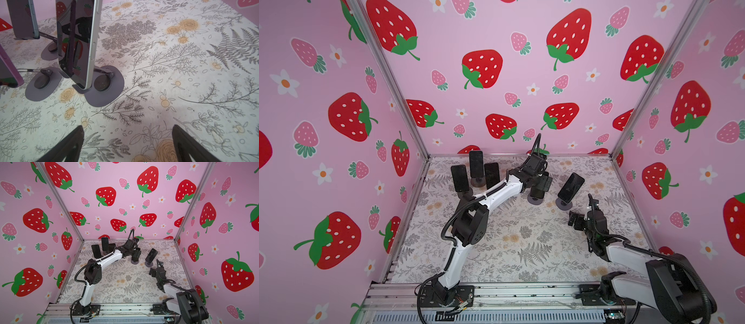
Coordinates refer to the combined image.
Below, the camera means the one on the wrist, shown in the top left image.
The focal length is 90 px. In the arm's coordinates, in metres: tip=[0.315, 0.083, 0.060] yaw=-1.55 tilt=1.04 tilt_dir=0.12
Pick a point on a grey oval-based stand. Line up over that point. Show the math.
Grey oval-based stand: pixel (106, 98)
Going straight down, the gripper lands at: (132, 133)
Error right in the image ≈ -0.046 m
Error up in the image ≈ 0.054 m
Image right, in the arm's axes = (cos(yaw), sin(yaw)) = (cos(-1.55), sin(-1.55)) = (0.021, -1.000)
Image up, in the arm's axes = (-sin(yaw), cos(yaw)) = (1.000, 0.021)
Move = error right · image right + error up · image up = -0.046 · (0.021, -1.000) + 0.054 · (1.000, 0.021) = (0.053, 0.047) m
Target = tip + move = (0.315, 0.083) + (0.053, 0.047) = (0.368, 0.130) m
Length of the move = √(0.053² + 0.047²) = 0.071 m
Lined up before the move (within 0.02 m)? 0.071 ≥ 0.02, so no
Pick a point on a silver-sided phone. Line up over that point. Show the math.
Silver-sided phone: pixel (78, 42)
Going straight down, the gripper lands at: (132, 133)
Error right in the image ≈ -0.044 m
Error up in the image ≈ 0.077 m
Image right, in the arm's axes = (cos(yaw), sin(yaw)) = (cos(-1.55), sin(-1.55)) = (0.021, -1.000)
Image up, in the arm's axes = (-sin(yaw), cos(yaw)) = (1.000, 0.021)
Move = error right · image right + error up · image up = -0.044 · (0.021, -1.000) + 0.077 · (1.000, 0.021) = (0.076, 0.046) m
Target = tip + move = (0.315, 0.083) + (0.076, 0.046) = (0.391, 0.129) m
Length of the move = √(0.076² + 0.046²) = 0.089 m
Lined up before the move (within 0.02 m)? 0.089 ≥ 0.02, so no
